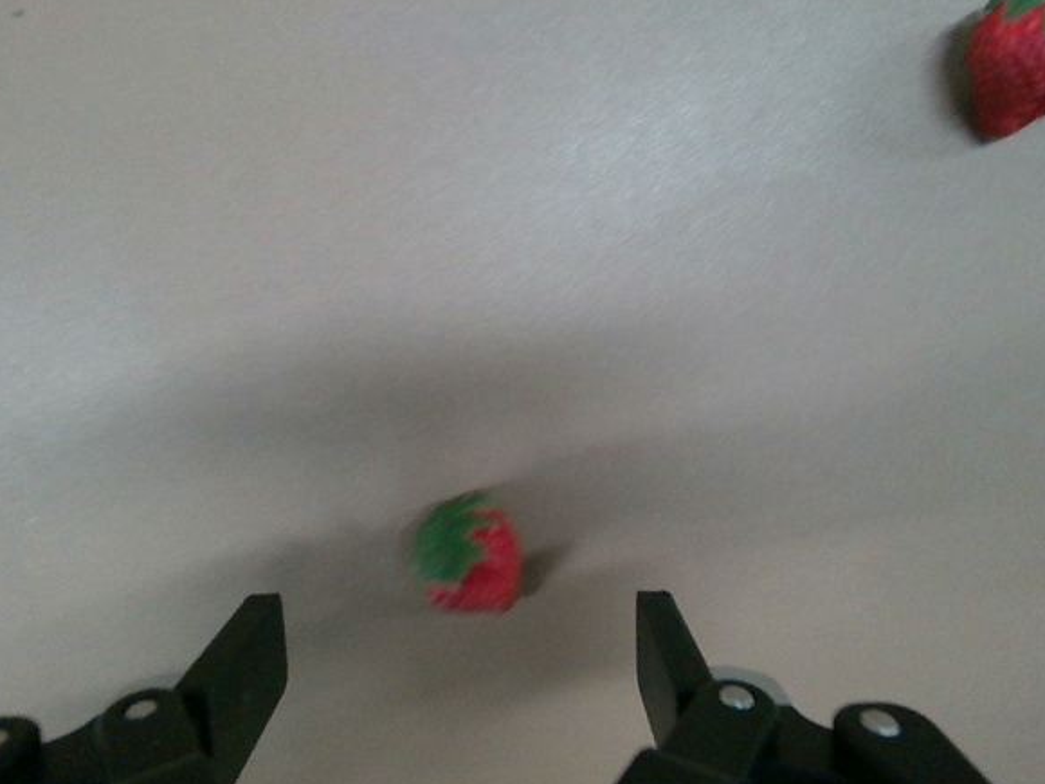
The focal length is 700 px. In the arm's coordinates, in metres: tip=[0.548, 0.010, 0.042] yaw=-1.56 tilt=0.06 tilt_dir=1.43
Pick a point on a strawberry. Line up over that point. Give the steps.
Strawberry: at (1020, 58)
Where the gripper would land: (471, 577)
Error right in the picture ≈ 0.136 m
Error up in the picture ≈ 0.131 m
Picture right, in the arm's axes = (cos(yaw), sin(yaw)) = (cos(-1.56), sin(-1.56)) = (0.011, -1.000)
Picture up, in the arm's axes = (-sin(yaw), cos(yaw)) = (1.000, 0.011)
Move = error right × picture right + error up × picture up = 0.136 × (0.011, -1.000) + 0.131 × (1.000, 0.011) = (0.132, -0.135) m
Goal = tip + move = (0.548, 0.010) + (0.132, -0.135) = (0.680, -0.125) m
Distance to move = √(0.132² + (-0.135)²) = 0.189 m
Already lined up (within 0.02 m)? 0.189 ≥ 0.02, so no
